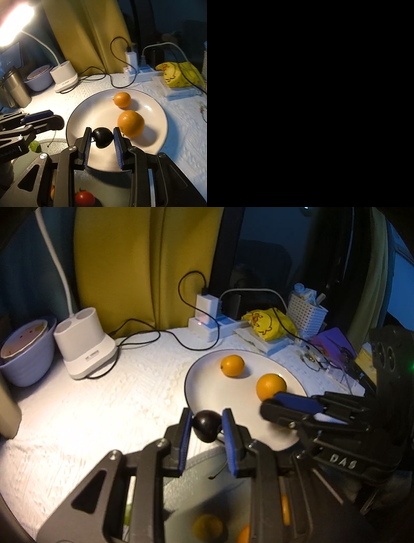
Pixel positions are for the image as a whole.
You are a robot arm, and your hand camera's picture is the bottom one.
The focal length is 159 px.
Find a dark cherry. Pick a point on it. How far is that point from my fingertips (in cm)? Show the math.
Where the fingertips would meet: pixel (205, 415), depth: about 13.1 cm
Dark cherry: pixel (207, 425), depth: about 11.2 cm
Ahead = object depth - fingertip depth = 11.2 - 13.1 = -1.9 cm
Right of the fingertips: about 0.1 cm
Down from the fingertips: about 0.3 cm
Distance = sqrt(ahead^2 + right^2 + down^2) = sqrt((-1.9)^2 + 0.1^2 + 0.3^2) = 1.9 cm
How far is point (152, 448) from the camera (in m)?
0.072
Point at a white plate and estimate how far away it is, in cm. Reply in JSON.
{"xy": [204, 367], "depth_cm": 22.9}
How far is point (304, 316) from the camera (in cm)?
36.0
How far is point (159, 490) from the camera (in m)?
0.050
